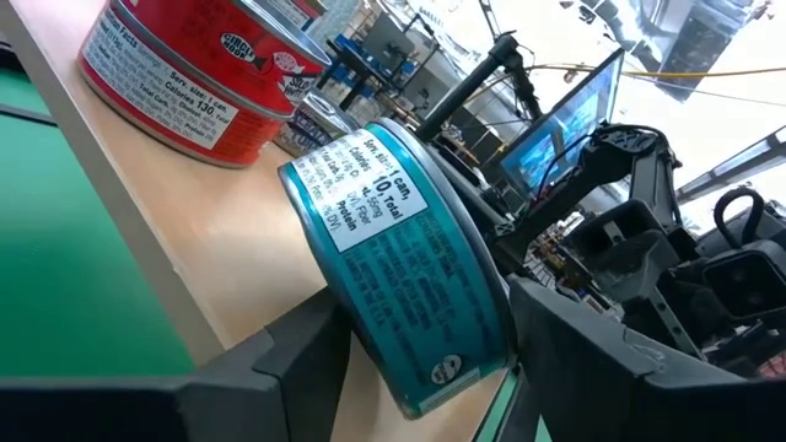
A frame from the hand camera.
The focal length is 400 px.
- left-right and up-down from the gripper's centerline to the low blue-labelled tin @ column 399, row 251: Left: 0.4 in / up: 0.8 in
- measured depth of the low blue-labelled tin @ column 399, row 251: 3.5 in
